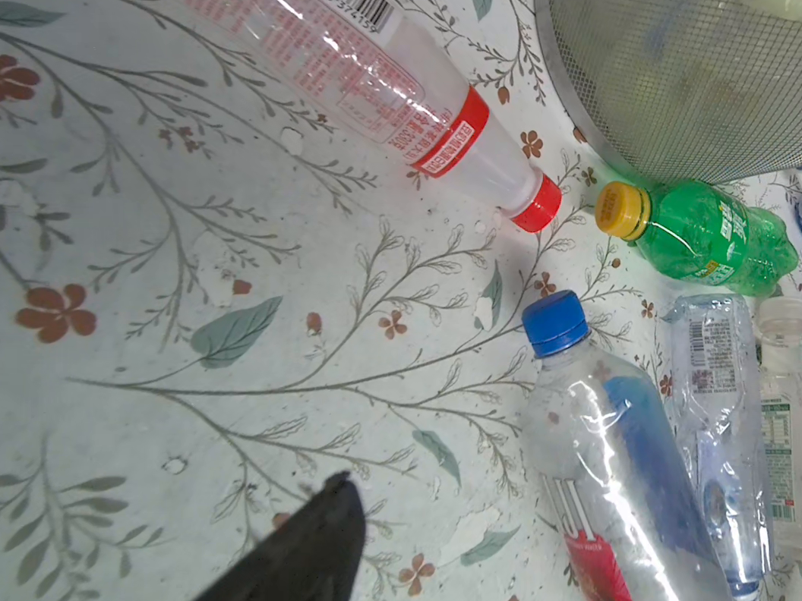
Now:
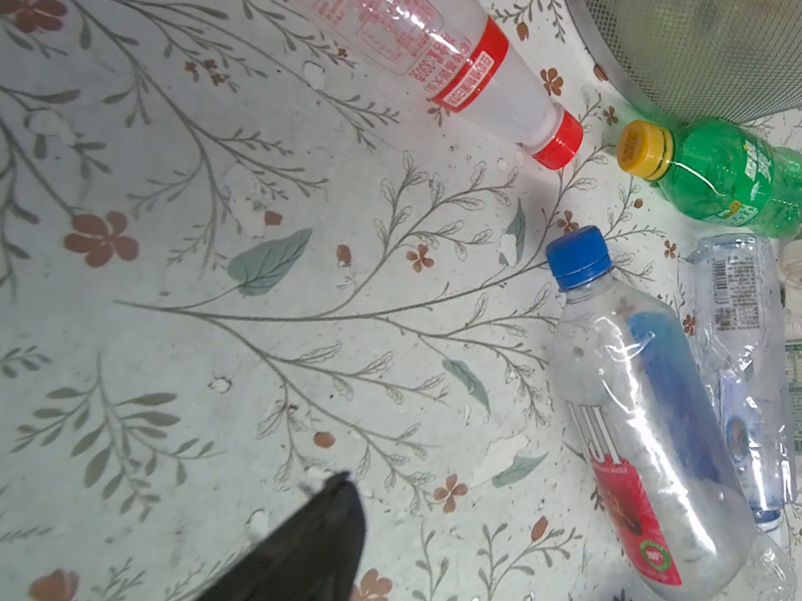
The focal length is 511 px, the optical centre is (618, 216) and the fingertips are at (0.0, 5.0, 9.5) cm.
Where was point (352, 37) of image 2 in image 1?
[333, 107]
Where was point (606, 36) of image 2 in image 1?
[585, 101]
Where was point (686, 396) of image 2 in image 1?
[662, 466]
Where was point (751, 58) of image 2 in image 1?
[725, 129]
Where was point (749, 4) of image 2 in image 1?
[723, 81]
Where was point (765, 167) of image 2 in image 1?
[740, 227]
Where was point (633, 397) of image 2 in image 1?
[608, 469]
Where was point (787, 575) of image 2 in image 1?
out of view
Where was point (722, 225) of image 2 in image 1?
[699, 284]
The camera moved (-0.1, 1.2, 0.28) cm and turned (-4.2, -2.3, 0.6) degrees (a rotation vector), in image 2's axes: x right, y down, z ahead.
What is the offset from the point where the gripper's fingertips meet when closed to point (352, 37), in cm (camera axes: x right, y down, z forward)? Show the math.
In image 1: (333, 107)
Lens distortion: small, but non-square pixels can throw off triangulation
Depth by eye ≈ 20.0 cm
Right of the camera ≈ -10.4 cm
Down from the camera ≈ -6.6 cm
Offset = (right, down, depth) − fingertips = (-10.4, -6.6, 20.0) − (0.0, 5.0, 9.5) = (-10.4, -11.6, 10.5) cm
Between the fingers? no
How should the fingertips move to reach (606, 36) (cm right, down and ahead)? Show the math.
In image 1: (585, 101)
Lens distortion: small, but non-square pixels can throw off triangulation
Depth by eye ≈ 30.1 cm
Right of the camera ≈ -0.7 cm
Down from the camera ≈ -9.9 cm
Offset = (right, down, depth) − fingertips = (-0.7, -9.9, 30.1) − (0.0, 5.0, 9.5) = (-0.7, -14.9, 20.6) cm
Between the fingers? no
